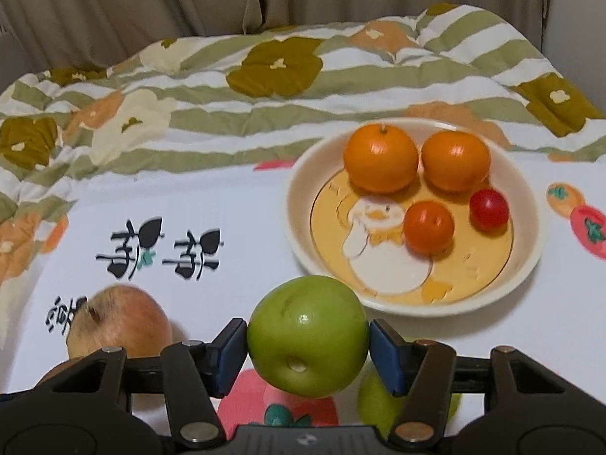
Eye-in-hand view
- Does a 9 centimetres opening suffice to grasp the green apple at (306, 334) across its width? Return a boolean.
- true
- Depth of the bowl from the viewer, in cm?
- About 23.0 centimetres from the camera.
